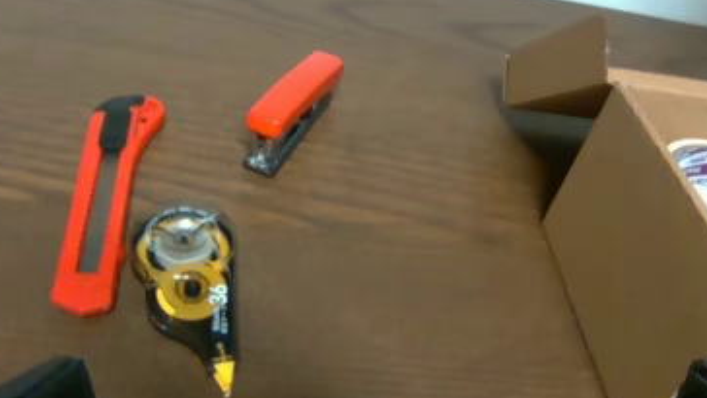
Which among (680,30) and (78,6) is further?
(680,30)

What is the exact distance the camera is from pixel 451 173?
15.16 inches

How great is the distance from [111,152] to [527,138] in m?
0.265

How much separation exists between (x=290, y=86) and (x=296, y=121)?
0.022 meters

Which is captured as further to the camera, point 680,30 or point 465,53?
point 680,30

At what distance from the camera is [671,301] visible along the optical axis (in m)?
0.246

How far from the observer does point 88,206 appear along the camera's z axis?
0.989 ft

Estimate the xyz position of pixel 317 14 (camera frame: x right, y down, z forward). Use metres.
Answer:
(-0.028, -0.148, 0.500)

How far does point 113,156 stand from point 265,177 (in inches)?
3.10

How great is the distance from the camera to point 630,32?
60.0 cm

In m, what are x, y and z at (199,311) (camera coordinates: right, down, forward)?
(-0.064, 0.047, 0.268)

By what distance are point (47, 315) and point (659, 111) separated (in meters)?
0.309

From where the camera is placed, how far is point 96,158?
0.326m

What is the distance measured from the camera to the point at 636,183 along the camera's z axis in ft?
0.904

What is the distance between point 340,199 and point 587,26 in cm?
16.4

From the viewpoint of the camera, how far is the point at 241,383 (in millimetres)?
261

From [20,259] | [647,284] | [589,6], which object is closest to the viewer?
[647,284]

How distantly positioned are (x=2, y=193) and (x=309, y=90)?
0.164m

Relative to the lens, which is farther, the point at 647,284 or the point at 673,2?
the point at 673,2

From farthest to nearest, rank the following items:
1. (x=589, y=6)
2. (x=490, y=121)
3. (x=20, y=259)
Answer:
(x=589, y=6) > (x=490, y=121) > (x=20, y=259)

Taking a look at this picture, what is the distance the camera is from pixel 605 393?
28.8 cm

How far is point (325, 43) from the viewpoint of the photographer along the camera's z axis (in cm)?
46.9

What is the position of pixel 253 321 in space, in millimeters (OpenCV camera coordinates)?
(-44, 54, 283)
